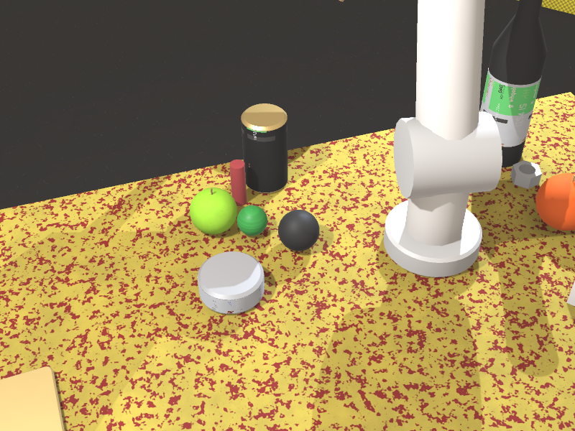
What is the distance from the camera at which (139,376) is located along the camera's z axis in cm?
89.1

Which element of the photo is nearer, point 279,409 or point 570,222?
point 279,409

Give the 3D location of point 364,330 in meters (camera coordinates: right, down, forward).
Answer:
(0.095, 0.142, 0.941)

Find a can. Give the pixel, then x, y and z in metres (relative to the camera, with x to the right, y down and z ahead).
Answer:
(265, 147), at (-0.031, -0.096, 1.074)

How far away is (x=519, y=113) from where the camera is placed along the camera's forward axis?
111.0 cm

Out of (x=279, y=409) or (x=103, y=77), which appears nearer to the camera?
(x=279, y=409)

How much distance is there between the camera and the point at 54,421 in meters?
0.83

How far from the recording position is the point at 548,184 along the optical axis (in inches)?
41.19

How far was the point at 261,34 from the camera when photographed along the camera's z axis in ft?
11.12

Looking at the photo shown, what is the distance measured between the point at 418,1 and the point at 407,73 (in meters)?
2.31

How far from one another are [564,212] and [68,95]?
2.41m

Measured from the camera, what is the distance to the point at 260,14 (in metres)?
3.52

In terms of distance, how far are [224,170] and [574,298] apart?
21.27 inches

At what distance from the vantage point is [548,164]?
1182 millimetres

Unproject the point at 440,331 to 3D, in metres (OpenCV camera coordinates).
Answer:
(0.189, 0.144, 0.938)

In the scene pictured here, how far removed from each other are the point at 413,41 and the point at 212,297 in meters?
2.62

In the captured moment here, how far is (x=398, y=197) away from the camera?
1126mm

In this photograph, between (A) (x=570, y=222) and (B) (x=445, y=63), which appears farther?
(A) (x=570, y=222)
